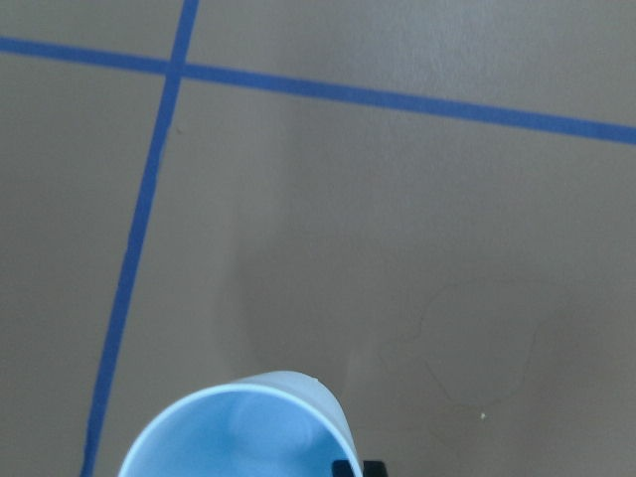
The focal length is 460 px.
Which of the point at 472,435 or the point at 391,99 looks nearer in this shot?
the point at 472,435

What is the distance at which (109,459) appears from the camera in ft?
0.867

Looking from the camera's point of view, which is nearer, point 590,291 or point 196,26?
point 590,291

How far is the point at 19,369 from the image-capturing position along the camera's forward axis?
0.274 metres

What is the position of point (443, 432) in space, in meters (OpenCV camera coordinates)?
(0.069, 0.108, 0.251)

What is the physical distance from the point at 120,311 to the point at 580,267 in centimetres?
26.5

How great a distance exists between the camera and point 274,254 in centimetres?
26.9

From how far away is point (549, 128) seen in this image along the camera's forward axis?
0.263m

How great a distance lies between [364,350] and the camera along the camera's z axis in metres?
0.259

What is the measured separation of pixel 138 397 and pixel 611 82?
329mm

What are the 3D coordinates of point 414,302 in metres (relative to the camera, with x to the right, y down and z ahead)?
(0.055, 0.037, 0.260)

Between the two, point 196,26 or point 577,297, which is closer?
point 577,297

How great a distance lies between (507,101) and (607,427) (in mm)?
188

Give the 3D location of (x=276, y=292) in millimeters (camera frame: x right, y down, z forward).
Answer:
(-24, 32, 267)

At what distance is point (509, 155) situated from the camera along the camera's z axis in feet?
0.865

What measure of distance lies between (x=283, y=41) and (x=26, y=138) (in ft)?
0.570

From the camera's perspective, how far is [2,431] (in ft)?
0.890

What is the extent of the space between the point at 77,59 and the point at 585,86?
1.021 ft

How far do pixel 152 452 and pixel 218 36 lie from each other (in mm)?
236

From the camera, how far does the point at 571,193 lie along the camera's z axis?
0.848 feet

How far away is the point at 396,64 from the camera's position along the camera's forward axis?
0.275 m
